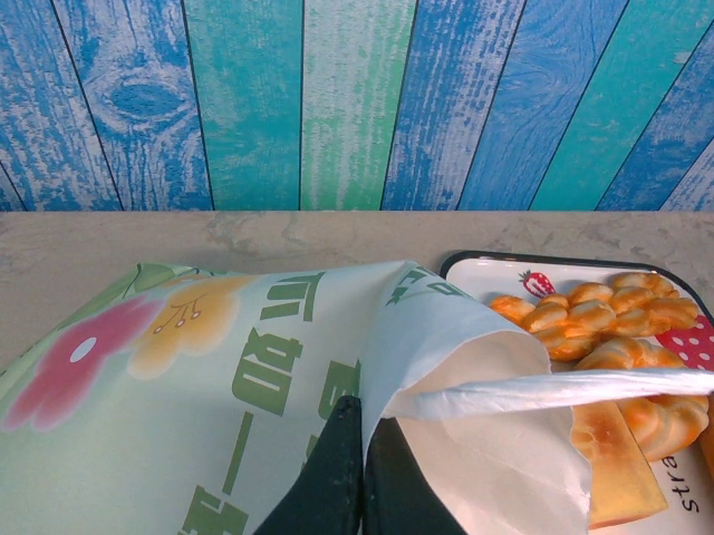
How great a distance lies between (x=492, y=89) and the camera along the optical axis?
0.43 m

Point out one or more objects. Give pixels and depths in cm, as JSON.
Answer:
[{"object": "white paper bag", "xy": [223, 379], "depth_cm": 13.8}]

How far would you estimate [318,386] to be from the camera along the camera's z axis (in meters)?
0.13

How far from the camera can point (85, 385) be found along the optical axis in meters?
0.15

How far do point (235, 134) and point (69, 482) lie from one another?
1.159 feet

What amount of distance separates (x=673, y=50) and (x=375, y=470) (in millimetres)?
526

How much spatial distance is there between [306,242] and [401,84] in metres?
0.18

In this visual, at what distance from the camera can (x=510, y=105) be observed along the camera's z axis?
1.444 feet

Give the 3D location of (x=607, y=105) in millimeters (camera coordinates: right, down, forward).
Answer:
(261, -171, 454)

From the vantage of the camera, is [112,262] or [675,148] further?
[675,148]

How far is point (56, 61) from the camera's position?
1.173 feet

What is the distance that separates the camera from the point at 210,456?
0.420 feet

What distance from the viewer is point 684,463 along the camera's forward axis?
0.33 meters

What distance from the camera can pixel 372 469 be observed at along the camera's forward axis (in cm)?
6.4

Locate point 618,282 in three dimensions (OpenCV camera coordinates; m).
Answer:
(0.257, 0.014, 0.428)

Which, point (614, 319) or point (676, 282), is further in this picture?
point (676, 282)

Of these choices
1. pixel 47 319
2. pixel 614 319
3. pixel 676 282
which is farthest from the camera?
pixel 676 282

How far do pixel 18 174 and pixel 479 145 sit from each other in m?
0.47
